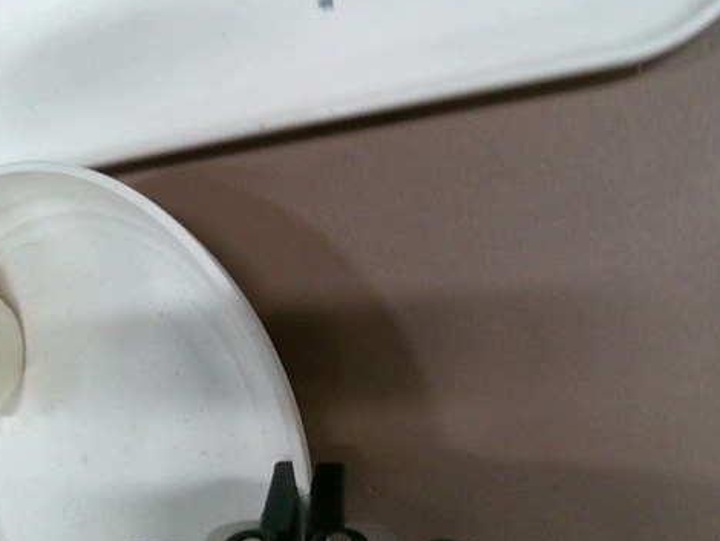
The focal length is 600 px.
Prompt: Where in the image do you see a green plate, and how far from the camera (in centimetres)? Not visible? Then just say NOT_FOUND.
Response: NOT_FOUND

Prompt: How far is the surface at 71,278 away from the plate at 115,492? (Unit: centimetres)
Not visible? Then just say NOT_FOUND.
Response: about 7.7 centimetres

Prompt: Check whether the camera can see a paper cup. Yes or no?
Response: no

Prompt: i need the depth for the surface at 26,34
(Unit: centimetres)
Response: about 22.6 centimetres

